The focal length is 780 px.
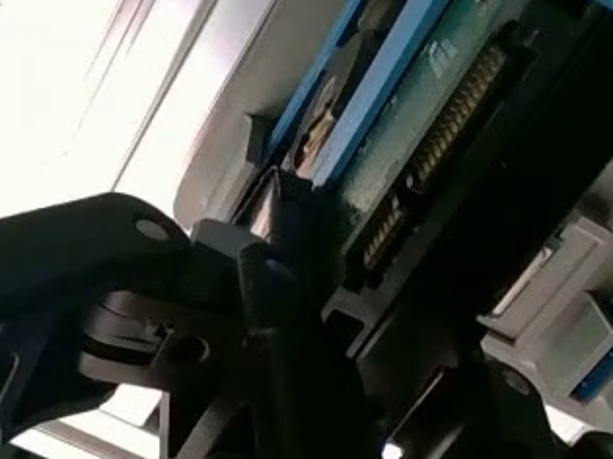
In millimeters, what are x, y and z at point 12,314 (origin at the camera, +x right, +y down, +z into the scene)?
(-33, 9, 85)

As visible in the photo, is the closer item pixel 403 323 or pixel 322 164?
pixel 403 323

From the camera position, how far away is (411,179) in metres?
0.122

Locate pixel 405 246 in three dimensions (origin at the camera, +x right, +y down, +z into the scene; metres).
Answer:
(0.015, 0.003, 0.121)

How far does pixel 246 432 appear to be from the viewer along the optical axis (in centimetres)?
9.2

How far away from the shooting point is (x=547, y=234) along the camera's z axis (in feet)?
0.379

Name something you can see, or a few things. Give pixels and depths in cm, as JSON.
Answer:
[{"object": "disk", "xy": [489, 86], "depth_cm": 11.3}]

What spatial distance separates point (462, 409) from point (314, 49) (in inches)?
6.08

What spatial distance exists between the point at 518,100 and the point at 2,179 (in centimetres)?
21.0

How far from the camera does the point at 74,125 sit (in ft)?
0.859

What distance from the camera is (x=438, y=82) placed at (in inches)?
5.00

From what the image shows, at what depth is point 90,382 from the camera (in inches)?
4.11

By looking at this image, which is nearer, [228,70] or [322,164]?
[322,164]

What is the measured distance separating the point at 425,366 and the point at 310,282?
2.3cm

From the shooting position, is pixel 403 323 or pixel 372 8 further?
pixel 372 8

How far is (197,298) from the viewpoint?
110mm

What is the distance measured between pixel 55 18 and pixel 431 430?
18.6cm

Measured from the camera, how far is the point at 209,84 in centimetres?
25.7
